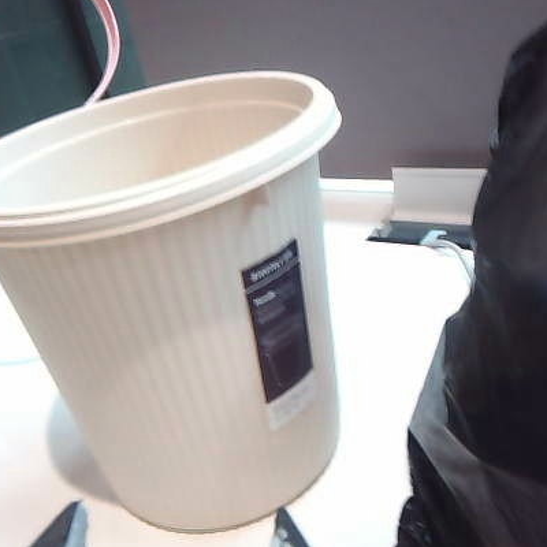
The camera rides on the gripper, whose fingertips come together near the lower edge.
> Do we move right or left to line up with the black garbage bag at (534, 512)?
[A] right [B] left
A
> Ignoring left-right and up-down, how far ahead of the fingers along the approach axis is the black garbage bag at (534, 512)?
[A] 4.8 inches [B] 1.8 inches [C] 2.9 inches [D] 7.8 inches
A
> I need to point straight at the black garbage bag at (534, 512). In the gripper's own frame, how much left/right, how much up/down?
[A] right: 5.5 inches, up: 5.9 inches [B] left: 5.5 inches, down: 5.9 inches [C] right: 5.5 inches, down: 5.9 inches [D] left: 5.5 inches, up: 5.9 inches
C
